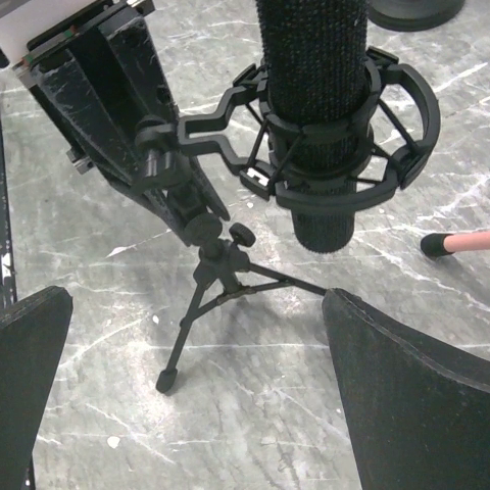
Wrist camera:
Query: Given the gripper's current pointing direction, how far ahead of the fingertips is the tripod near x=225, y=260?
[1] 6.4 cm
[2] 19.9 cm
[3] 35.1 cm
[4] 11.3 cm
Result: 4
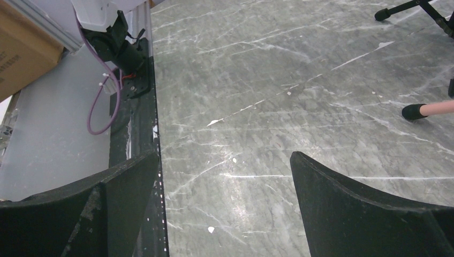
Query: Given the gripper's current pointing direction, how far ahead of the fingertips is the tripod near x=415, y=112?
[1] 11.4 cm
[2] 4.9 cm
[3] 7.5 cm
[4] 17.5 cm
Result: 1
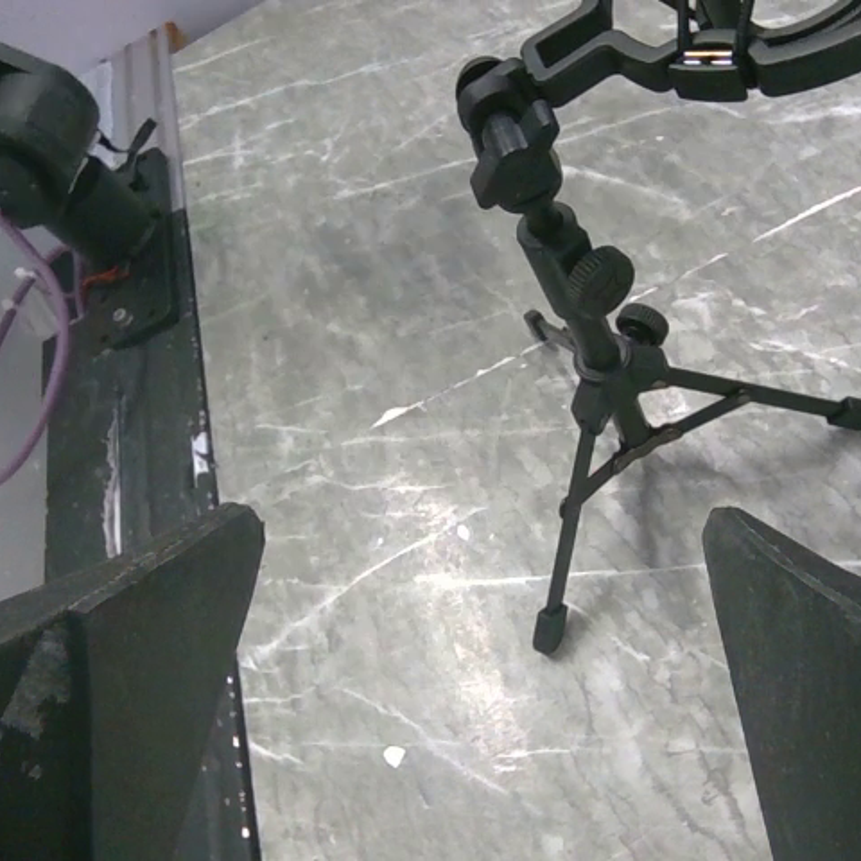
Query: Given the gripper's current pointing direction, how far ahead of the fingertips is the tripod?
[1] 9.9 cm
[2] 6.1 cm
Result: 1
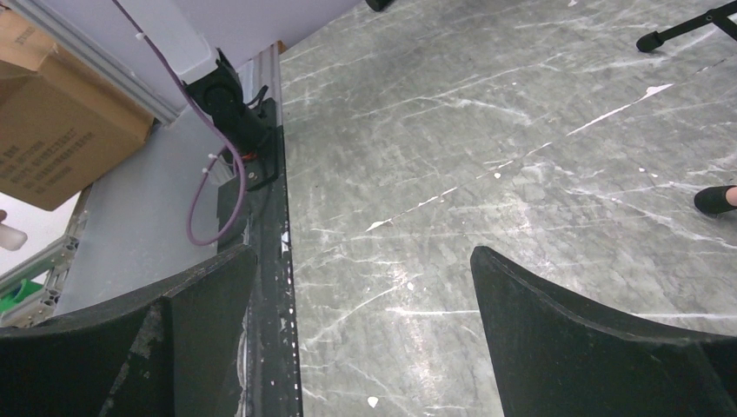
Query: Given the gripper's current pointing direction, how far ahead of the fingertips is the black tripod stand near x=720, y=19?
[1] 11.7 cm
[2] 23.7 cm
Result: 2
